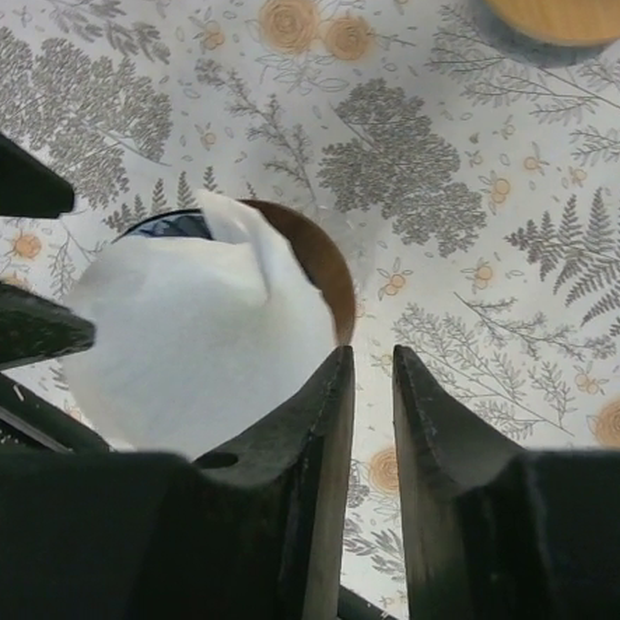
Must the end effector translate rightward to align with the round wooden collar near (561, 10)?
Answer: Yes.
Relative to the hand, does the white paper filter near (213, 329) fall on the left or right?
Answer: Left.
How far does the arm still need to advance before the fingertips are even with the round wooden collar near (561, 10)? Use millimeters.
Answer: 179 millimeters.
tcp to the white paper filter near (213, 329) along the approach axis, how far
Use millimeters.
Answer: 22 millimeters.
